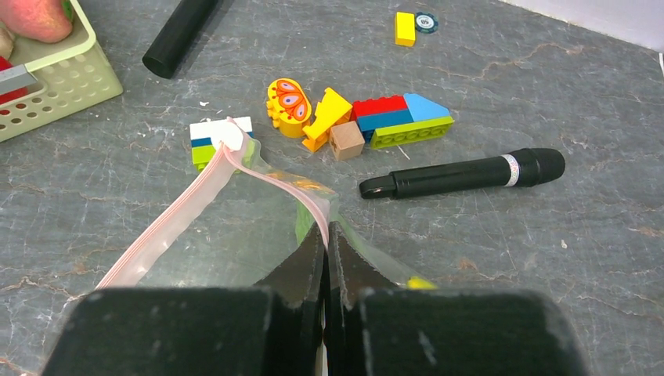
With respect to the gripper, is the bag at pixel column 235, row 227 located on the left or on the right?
left
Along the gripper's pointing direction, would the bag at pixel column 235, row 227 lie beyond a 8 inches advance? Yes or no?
No
